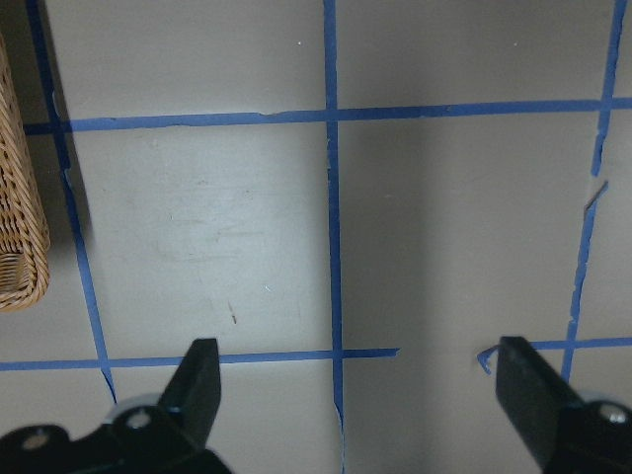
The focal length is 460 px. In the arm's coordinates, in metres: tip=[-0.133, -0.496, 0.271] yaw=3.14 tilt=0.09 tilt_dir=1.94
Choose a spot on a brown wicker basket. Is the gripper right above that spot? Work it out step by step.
Brown wicker basket: at (25, 242)
Going straight down, the gripper lands at: (333, 193)
Offset right in the picture ≈ -0.249 m
Offset up in the picture ≈ -0.020 m
Picture right, in the arm's axes = (cos(yaw), sin(yaw)) = (cos(3.14), sin(3.14)) = (-1.000, 0.002)
Picture up, in the arm's axes = (-sin(yaw), cos(yaw)) = (-0.002, -1.000)
Move = offset right · picture right + offset up · picture up = -0.249 · (-1.000, 0.002) + (-0.020) · (-0.002, -1.000) = (0.249, 0.020) m
New position = tip + move = (-0.133, -0.496) + (0.249, 0.020) = (0.116, -0.476) m
Length of the move = √(0.249² + 0.020²) = 0.250 m
Lined up (within 0.02 m)? 0.250 ≥ 0.02, so no
